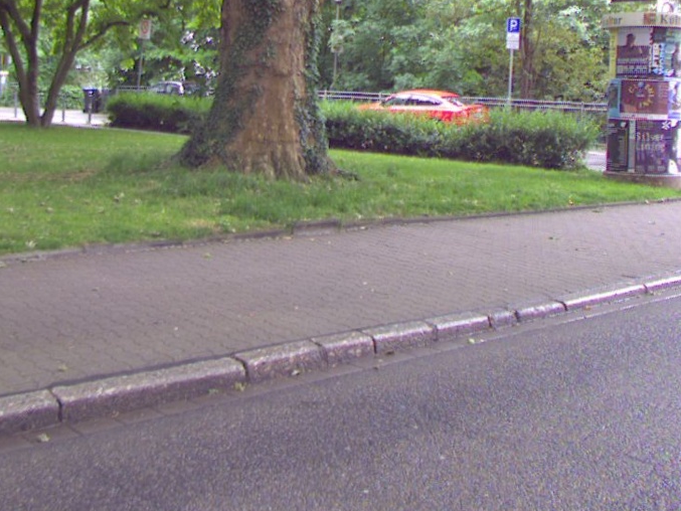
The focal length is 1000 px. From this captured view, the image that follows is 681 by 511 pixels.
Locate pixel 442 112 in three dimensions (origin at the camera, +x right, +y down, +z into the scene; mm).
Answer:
(2835, -3932, 28493)

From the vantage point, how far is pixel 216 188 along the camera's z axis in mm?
11046

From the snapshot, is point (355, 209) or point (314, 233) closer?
point (314, 233)

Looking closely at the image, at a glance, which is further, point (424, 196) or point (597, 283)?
point (424, 196)

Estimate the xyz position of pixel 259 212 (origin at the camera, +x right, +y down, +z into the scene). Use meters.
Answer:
(-0.83, -0.41, 10.05)

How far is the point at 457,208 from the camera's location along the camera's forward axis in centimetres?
1194

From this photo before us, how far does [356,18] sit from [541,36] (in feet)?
24.2

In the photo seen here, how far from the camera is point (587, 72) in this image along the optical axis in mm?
33253

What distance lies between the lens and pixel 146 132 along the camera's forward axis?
25065mm

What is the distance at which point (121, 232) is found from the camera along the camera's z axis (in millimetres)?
8690

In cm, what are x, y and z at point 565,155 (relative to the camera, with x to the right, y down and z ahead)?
(450, -198, 2064)

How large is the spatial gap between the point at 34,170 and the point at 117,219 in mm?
3940

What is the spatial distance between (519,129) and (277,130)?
10.6 m

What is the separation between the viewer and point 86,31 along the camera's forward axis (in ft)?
98.4

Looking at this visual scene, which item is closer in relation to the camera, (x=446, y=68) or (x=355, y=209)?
(x=355, y=209)

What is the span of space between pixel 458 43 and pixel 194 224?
1009 inches

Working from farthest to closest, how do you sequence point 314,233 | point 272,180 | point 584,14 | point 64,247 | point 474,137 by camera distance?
1. point 584,14
2. point 474,137
3. point 272,180
4. point 314,233
5. point 64,247

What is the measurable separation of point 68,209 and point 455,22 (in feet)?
102

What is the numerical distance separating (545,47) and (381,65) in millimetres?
6222

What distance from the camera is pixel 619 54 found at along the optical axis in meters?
16.9

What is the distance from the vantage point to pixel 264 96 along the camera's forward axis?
39.7 feet

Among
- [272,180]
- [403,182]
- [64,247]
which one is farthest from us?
[403,182]

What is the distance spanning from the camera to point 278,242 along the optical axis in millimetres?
9360
